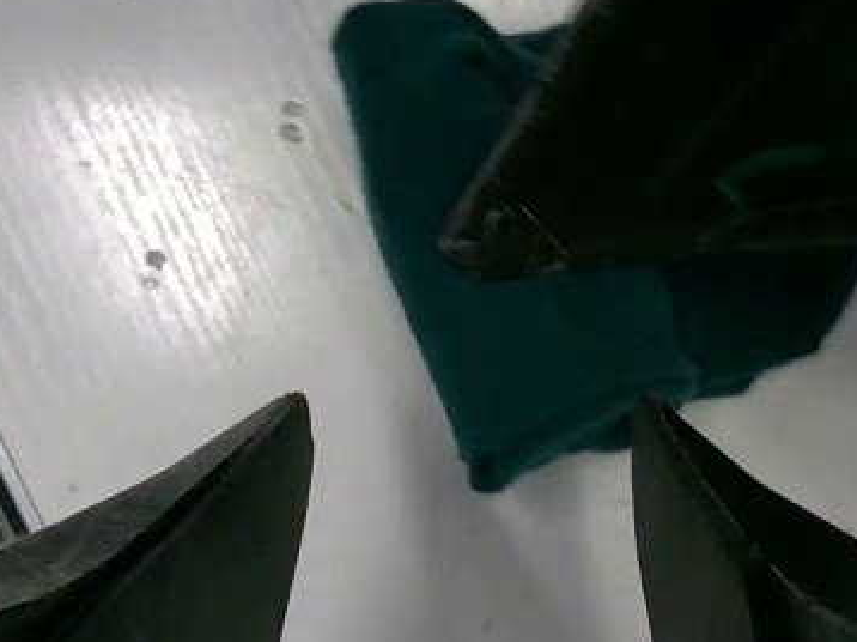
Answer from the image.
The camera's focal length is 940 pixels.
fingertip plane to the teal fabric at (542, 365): 0.021 meters
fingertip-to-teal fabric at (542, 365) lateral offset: 0.013 meters right
